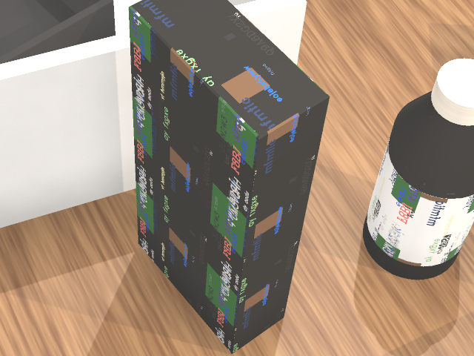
Input: Is it the spot at 75,199 or the bottle at 426,180 that's closer to the camera?
Output: The bottle at 426,180
Input: Verify: the box at 221,159 has smaller depth from the camera than the spot at 392,221. (yes/no)
Output: Yes
Input: Which is the more distant of the spot at 200,39 and the spot at 454,62?
Output: The spot at 454,62
